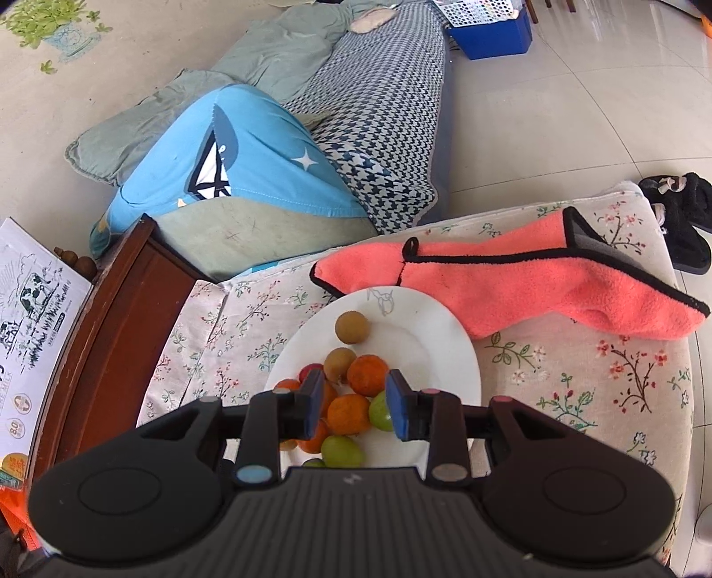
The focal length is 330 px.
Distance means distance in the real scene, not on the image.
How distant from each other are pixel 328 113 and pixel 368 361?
448 millimetres

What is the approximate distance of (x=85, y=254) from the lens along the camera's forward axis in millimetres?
631

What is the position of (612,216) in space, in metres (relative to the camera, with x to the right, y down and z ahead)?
(0.218, -0.069, 0.206)

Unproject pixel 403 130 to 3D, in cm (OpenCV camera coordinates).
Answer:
(9.9, -31.8, 56.3)

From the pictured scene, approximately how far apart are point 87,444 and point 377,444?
41.4cm

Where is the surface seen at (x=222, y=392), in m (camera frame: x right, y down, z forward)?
(-0.153, 0.111, 0.365)

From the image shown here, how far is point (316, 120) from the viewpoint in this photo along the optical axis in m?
0.483

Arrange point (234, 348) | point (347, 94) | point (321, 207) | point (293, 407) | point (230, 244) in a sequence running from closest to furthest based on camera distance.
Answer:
point (293, 407), point (321, 207), point (234, 348), point (230, 244), point (347, 94)

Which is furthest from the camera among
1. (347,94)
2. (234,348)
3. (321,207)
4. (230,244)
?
(347,94)

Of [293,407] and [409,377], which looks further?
[409,377]

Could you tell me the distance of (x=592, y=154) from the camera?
0.605 m

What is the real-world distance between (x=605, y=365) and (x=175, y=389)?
0.495 m

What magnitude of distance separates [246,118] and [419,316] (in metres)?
0.252

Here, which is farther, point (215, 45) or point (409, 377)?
point (215, 45)

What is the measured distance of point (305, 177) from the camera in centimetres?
33.5

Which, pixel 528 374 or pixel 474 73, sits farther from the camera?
pixel 474 73

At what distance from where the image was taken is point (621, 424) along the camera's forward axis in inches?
5.48

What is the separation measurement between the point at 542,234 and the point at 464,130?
0.917 metres

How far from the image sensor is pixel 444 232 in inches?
12.01

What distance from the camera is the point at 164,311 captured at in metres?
0.471

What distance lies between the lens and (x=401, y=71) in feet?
2.136

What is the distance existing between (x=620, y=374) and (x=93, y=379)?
572mm

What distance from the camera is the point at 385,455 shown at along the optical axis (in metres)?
0.212
